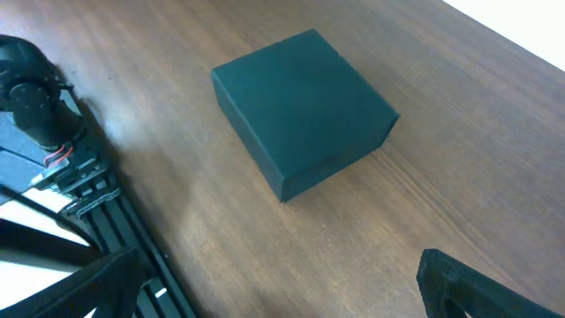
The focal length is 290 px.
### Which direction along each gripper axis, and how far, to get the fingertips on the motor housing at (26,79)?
left by 0.287 m, up by 0.019 m, forward by 0.252 m

